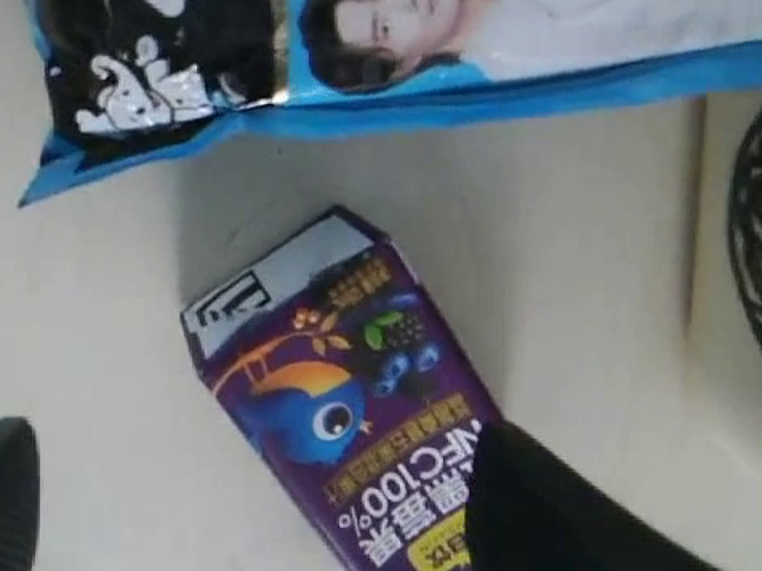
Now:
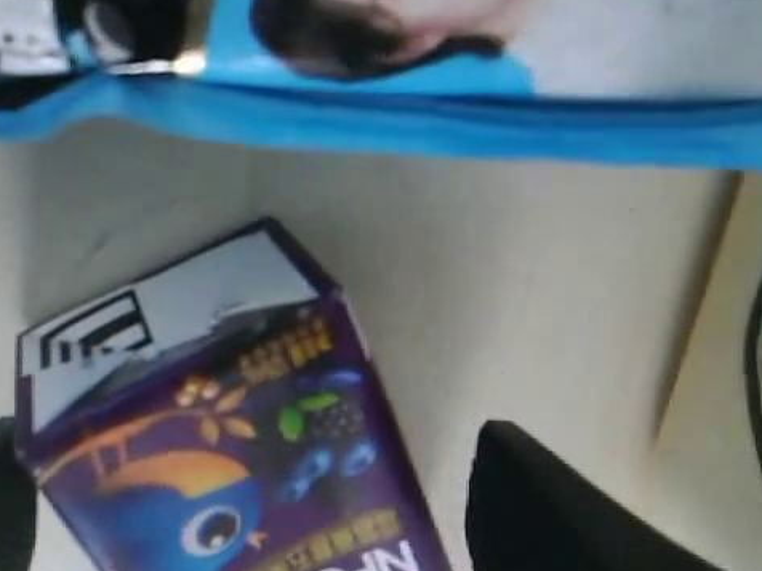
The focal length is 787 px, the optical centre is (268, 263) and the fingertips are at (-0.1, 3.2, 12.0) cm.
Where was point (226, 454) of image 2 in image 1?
[332, 363]
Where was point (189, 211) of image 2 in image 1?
[284, 210]
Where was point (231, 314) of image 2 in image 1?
[319, 271]
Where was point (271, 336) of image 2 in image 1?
[347, 274]
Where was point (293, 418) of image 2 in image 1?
[374, 332]
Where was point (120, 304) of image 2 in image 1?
[245, 280]
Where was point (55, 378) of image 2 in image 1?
[211, 330]
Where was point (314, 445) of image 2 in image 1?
[393, 351]
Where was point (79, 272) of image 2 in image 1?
[215, 265]
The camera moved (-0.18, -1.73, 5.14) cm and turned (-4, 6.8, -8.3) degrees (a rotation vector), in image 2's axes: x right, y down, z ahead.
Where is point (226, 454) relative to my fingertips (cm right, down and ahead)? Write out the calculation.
In image 1: (332, 363)
Lens distortion: small
Corrected for the turn = (332, 363) rotated by (4, -6.8, 8.3) degrees = (228, 309)
Disparity in y = 309 - 454 = -145 px
Pixels from centre = 309 - 263 = 46 px
Depth = (focal length · move down - pixels from centre · move ahead) / disparity = (787 · (-1.73) - 46 · 5.14) / (-145) = (-1361.51 - 236.44) / (-145) = -1597.95 / (-145) = 11.0 cm
Right of the camera = (x - centre x) · depth / focal length = (226 - 268) · 11.0 / 787 = -0.6 cm
Down from the camera = (y - centre y) · depth / focal length = (454 - 263) · 11.0 / 787 = 2.7 cm
From the fingertips = (right, down, depth) - fingertips = (-0.6, 2.7, 11.0) - (-0.1, 3.2, 12.0) = (-0.5, -0.5, -1.0) cm
Between the fingers? yes
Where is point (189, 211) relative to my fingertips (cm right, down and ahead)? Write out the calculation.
In image 1: (284, 210)
Lens distortion: small
Corrected for the turn = (284, 210) rotated by (4, -6.8, 8.3) degrees = (202, 150)
Disparity in y = 150 - 211 = -61 px
Pixels from centre = 150 - 263 = -113 px
Depth = (focal length · move down - pixels from centre · move ahead) / disparity = (787 · (-1.73) - (-113) · 5.14) / (-61) = (-1361.51 - (-580.82)) / (-61) = -780.69 / (-61) = 12.8 cm
Right of the camera = (x - centre x) · depth / focal length = (189 - 268) · 12.8 / 787 = -1.3 cm
Down from the camera = (y - centre y) · depth / focal length = (211 - 263) · 12.8 / 787 = -0.8 cm
From the fingertips = (right, down, depth) - fingertips = (-1.3, -0.8, 12.8) - (-0.1, 3.2, 12.0) = (-1.2, -4.0, 0.8) cm
Between the fingers? no
